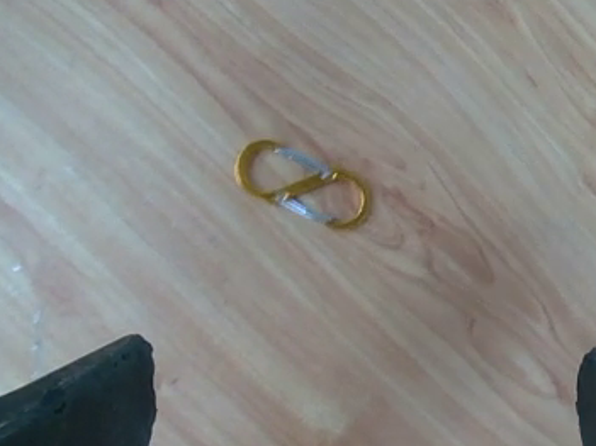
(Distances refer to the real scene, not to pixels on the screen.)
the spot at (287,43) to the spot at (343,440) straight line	6 in
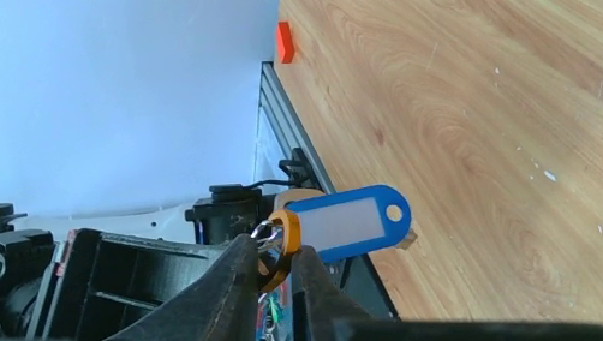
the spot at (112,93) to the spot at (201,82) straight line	5 in
